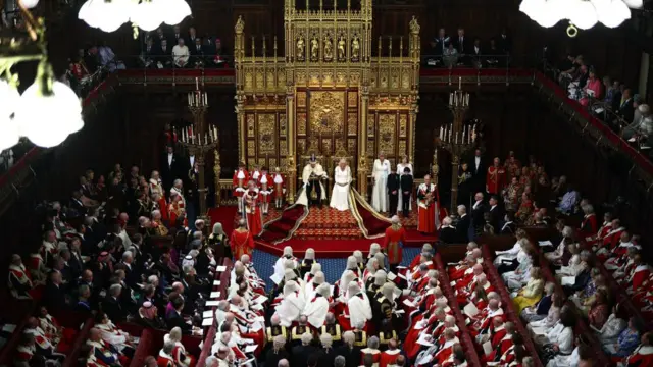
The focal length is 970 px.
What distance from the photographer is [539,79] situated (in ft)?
93.5

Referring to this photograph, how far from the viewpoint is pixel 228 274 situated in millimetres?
21141

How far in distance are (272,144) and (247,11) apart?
415cm

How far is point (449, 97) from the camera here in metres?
28.0

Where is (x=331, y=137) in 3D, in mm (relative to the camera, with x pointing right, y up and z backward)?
(137, 1381, -28984)

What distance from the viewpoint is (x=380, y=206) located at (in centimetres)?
2798

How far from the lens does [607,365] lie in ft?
53.7

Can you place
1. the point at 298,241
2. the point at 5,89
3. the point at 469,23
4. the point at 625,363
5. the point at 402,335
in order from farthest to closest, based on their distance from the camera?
the point at 469,23
the point at 298,241
the point at 402,335
the point at 625,363
the point at 5,89

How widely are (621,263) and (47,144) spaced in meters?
16.5

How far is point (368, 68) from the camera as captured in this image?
2816 centimetres

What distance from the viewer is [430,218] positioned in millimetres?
26141

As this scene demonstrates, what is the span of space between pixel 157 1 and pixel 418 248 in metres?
17.1

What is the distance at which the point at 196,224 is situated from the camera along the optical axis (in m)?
22.6

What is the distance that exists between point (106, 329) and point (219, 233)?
547cm

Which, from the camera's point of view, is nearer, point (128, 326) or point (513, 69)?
point (128, 326)

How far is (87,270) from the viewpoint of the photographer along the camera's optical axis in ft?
61.6

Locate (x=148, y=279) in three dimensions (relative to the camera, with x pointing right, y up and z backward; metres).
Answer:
(-3.55, -1.92, -19.41)

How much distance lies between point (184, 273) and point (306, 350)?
4.15 m

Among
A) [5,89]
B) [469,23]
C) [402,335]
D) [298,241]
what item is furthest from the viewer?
[469,23]

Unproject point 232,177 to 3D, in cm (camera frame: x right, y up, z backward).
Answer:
(-293, 17, -3023)

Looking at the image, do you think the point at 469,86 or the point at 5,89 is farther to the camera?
the point at 469,86

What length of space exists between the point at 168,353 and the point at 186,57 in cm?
1417

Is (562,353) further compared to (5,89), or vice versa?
(562,353)
